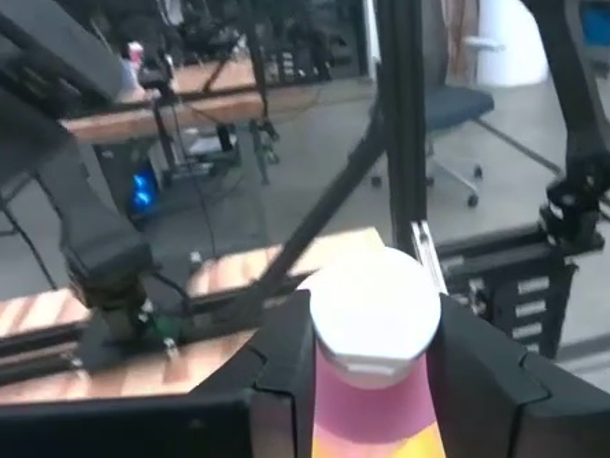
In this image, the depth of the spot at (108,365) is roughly 55 centimeters.
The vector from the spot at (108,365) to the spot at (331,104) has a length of 394 centimeters.
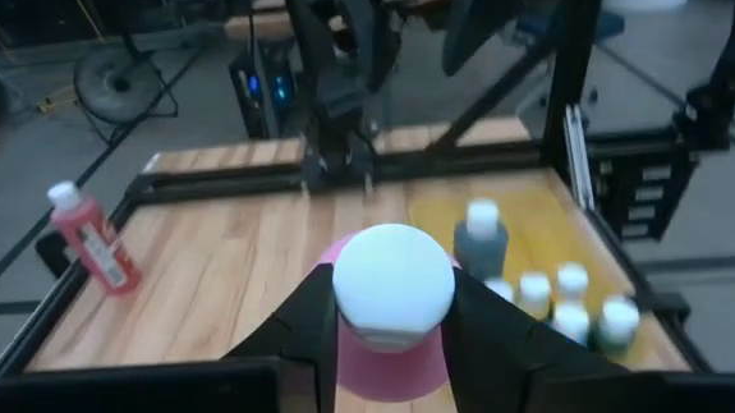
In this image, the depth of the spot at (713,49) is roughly 294 centimeters.
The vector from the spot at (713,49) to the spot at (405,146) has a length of 337 centimeters.
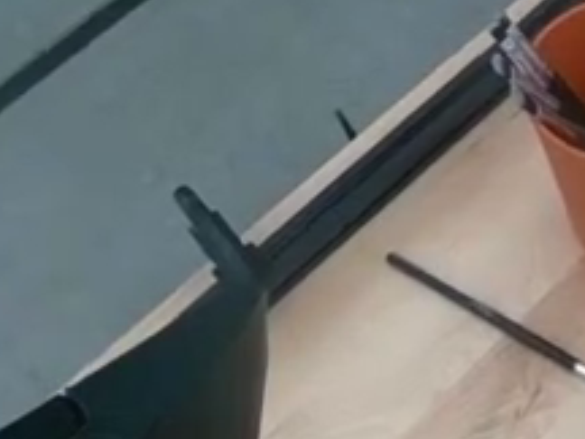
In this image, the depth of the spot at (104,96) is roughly 188 centimeters.
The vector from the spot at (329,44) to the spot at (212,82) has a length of 25 centimeters.
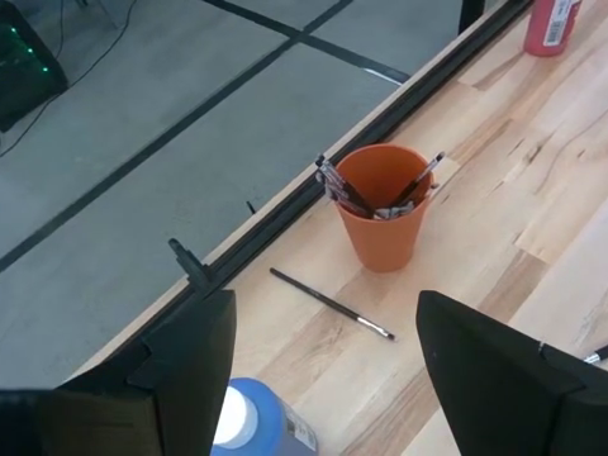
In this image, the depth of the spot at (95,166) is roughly 196 centimeters.
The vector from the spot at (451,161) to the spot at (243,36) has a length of 222 centimeters.
